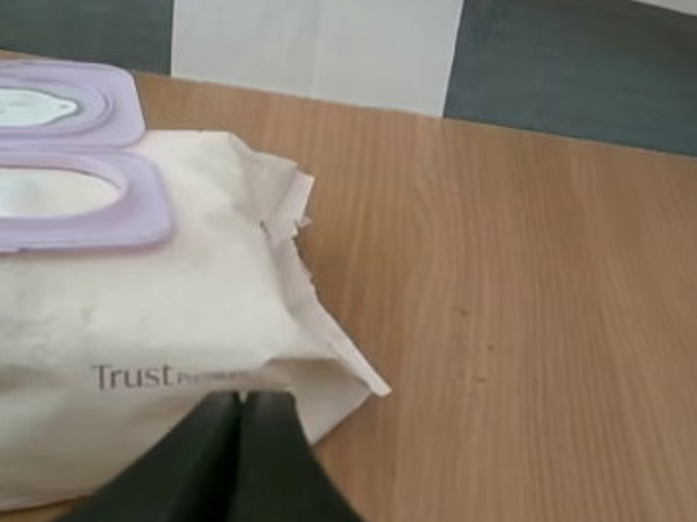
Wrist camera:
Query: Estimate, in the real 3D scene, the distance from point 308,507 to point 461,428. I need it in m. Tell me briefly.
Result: Straight-line distance, point 308,507 to point 461,428: 0.198 m.
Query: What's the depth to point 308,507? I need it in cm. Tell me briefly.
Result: Along the camera's viewing axis, point 308,507 is 8.0 cm out.
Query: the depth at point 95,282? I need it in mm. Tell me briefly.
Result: The depth of point 95,282 is 202 mm.
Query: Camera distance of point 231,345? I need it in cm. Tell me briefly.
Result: Measured from the camera, point 231,345 is 19.9 cm away.
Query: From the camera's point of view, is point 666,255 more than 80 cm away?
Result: No.
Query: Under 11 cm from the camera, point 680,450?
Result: No.
